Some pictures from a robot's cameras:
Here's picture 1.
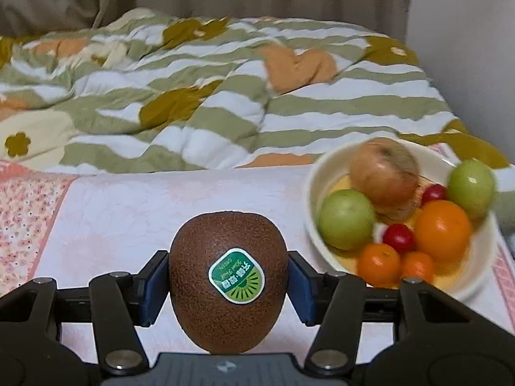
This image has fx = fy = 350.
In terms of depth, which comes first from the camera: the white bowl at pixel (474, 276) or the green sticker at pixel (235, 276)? The green sticker
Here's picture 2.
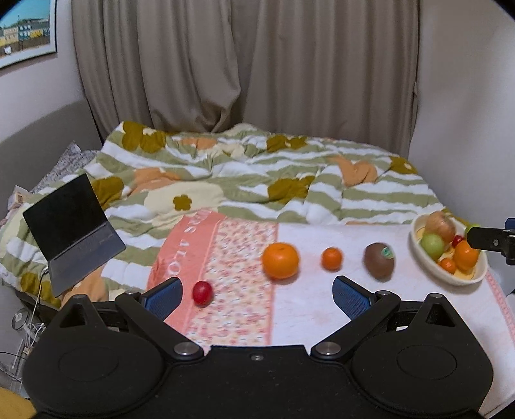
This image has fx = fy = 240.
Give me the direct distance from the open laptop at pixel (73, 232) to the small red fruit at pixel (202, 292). 68.5 cm
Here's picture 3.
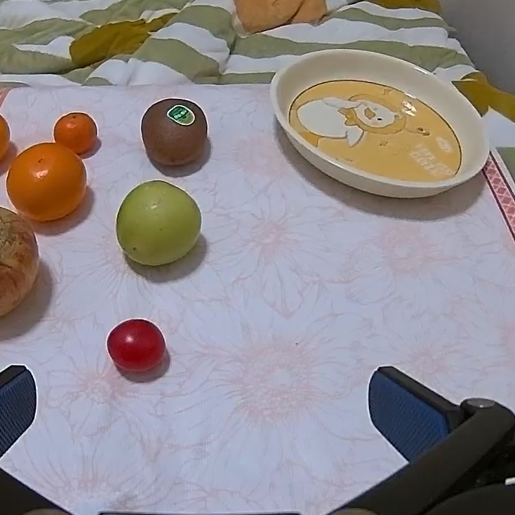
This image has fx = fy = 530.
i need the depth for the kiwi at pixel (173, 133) 39.2 cm
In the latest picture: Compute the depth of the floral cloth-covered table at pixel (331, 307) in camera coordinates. 33.5 cm
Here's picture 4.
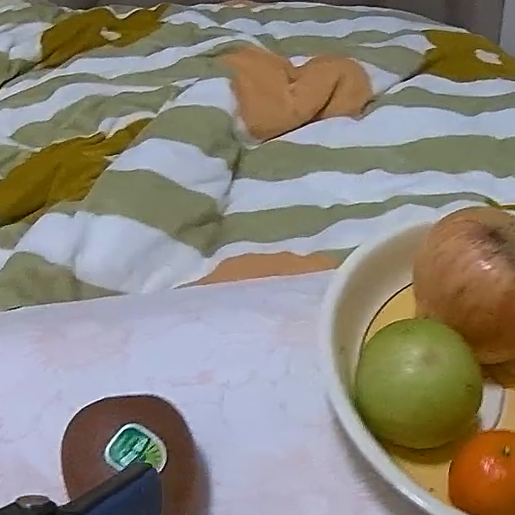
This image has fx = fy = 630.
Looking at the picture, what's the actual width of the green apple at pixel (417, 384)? 5.0 cm
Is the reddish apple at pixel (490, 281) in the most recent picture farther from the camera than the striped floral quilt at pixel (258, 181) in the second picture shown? No
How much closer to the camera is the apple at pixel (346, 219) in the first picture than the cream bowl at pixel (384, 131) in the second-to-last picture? 17.5 cm
